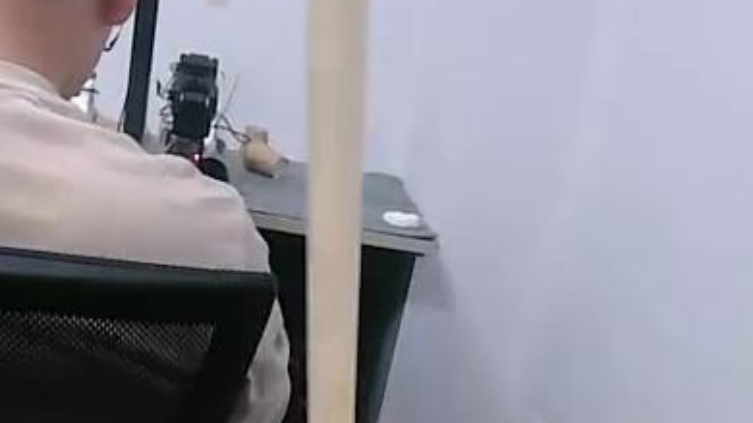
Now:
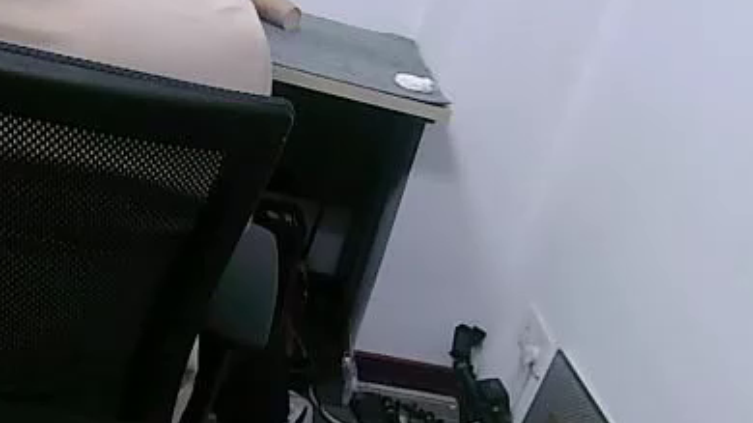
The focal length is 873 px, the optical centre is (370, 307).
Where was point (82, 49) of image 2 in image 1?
[78, 240]
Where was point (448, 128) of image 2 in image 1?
[439, 258]
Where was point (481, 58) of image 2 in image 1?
[465, 190]
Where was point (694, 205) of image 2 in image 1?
[682, 319]
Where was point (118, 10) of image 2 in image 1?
[111, 201]
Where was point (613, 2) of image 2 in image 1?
[584, 131]
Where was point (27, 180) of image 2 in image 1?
[29, 366]
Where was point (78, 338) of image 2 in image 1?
out of view
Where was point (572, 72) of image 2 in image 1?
[552, 197]
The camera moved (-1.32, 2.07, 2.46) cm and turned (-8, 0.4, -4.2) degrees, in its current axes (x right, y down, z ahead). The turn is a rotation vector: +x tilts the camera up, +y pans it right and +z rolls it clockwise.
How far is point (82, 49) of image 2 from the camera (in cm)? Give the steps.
Match in image 1: (78, 240)
Lens distortion: small
With the camera's turn undone = (78, 240) rotated by (8, -0.4, 4.2) degrees = (75, 93)
Parallax in y = 93 - 49 = 44 px
Pixels from centre = 93 - 307 = -214 px
Depth = (focal length · move down - pixels from centre · move ahead) / parallax = (873 · 2.07 - (-214) · 2.46) / 44 = (1807.11 - (-526.44)) / 44 = 2333.55 / 44 = 53.0 cm
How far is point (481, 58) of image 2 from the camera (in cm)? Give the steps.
Match in image 1: (465, 190)
Lens distortion: small
With the camera's turn undone = (465, 190) rotated by (8, -0.4, 4.2) degrees = (475, 70)
Parallax in y = 70 - 58 = 12 px
Pixels from centre = 70 - 307 = -237 px
Depth = (focal length · move down - pixels from centre · move ahead) / parallax = (873 · 2.07 - (-237) · 2.46) / 12 = (1807.11 - (-583.02)) / 12 = 2390.13 / 12 = 199.2 cm
